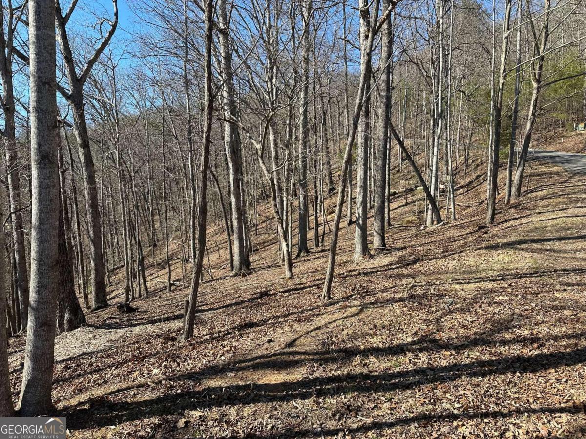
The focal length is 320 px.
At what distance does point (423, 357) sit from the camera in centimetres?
401

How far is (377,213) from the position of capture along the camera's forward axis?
8.70 metres

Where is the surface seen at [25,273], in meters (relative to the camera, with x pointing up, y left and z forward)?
(-1.59, 7.89, 9.35)

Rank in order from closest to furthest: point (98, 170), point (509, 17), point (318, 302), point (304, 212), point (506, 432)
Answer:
point (506, 432) → point (318, 302) → point (509, 17) → point (304, 212) → point (98, 170)

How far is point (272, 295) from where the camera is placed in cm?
739

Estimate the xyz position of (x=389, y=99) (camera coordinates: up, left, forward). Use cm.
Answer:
(326, -262, 863)

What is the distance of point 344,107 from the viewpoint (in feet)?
49.8

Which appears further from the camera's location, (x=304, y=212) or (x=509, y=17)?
(x=304, y=212)

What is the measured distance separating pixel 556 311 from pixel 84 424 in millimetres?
6283

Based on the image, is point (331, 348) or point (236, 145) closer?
point (331, 348)

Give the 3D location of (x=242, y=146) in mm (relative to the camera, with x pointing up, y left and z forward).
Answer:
(4437, 3072, 19297)

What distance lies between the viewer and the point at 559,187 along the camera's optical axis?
43.4 feet

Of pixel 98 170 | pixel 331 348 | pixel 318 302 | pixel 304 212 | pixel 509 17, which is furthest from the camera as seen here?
pixel 98 170

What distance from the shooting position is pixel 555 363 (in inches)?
143

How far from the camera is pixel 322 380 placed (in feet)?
12.3

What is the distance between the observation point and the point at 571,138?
2675 cm

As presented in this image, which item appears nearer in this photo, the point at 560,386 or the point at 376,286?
the point at 560,386

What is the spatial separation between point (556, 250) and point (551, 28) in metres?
10.6

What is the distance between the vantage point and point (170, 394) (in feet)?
12.3

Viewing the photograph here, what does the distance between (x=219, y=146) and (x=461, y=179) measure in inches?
641

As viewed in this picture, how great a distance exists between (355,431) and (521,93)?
20552 mm

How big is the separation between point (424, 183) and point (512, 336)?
7.42m

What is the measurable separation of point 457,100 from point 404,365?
783 inches
